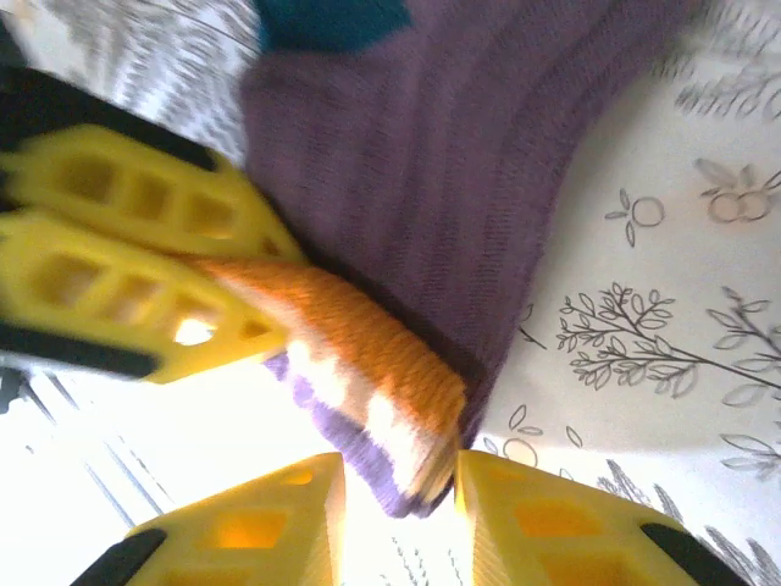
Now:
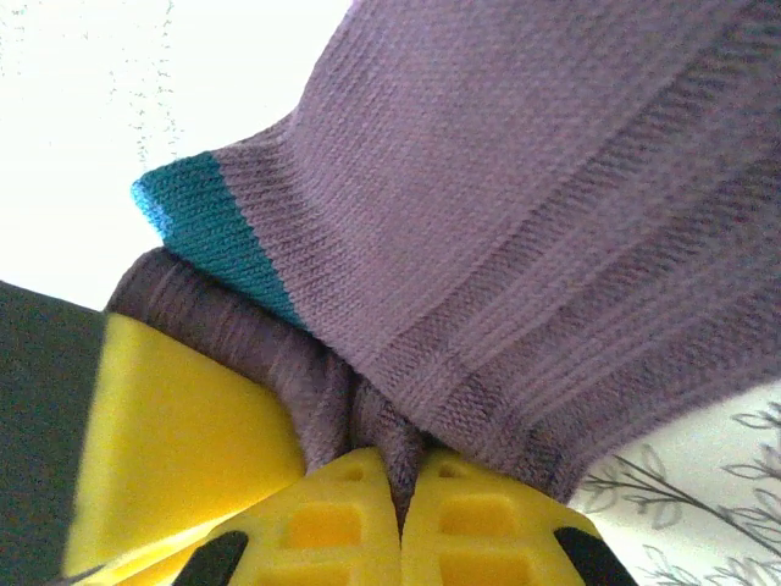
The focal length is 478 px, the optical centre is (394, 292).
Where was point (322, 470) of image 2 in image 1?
moved
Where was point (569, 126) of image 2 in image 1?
out of view
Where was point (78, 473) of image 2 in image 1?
moved
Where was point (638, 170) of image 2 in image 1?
out of view
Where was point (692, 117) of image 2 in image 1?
out of view
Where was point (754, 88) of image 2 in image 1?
out of view
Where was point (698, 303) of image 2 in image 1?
out of view
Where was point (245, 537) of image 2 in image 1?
on the gripper
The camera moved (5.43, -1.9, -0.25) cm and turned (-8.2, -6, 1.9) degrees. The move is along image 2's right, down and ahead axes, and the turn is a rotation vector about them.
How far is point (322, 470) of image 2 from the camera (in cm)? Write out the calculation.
In image 1: it moved, so can't triangulate
Estimated depth ~ 8.1 cm
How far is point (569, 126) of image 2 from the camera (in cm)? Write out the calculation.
In image 1: out of view, so can't triangulate
Estimated depth ~ 6.1 cm
